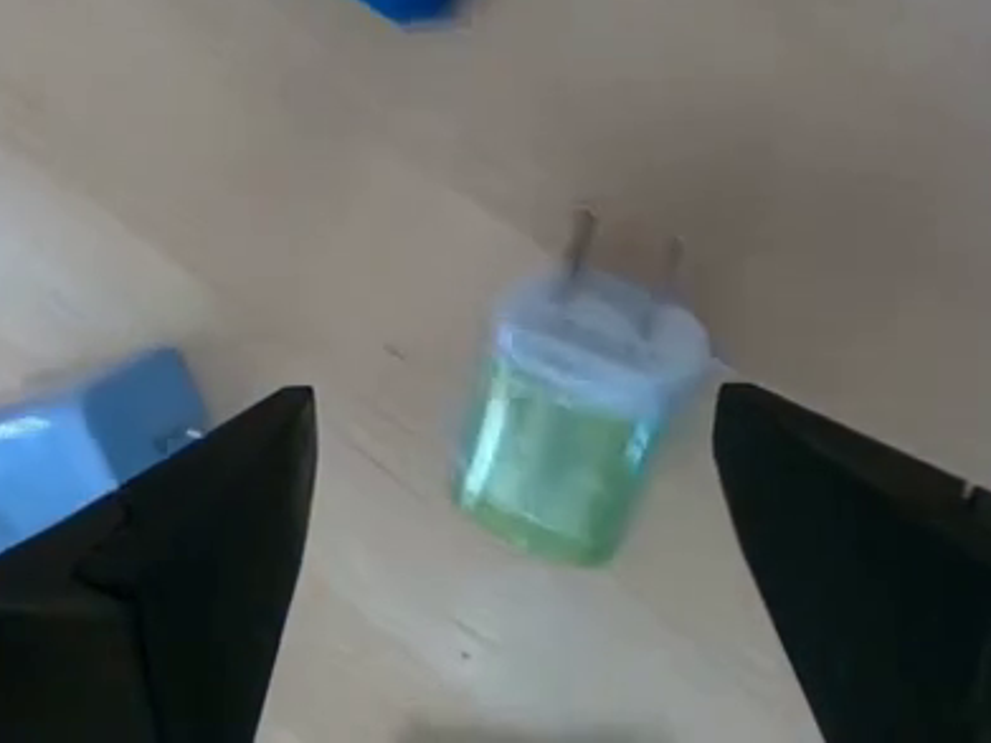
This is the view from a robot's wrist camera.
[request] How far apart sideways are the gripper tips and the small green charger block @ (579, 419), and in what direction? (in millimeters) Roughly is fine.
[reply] Roughly 7 millimeters right for the small green charger block @ (579, 419).
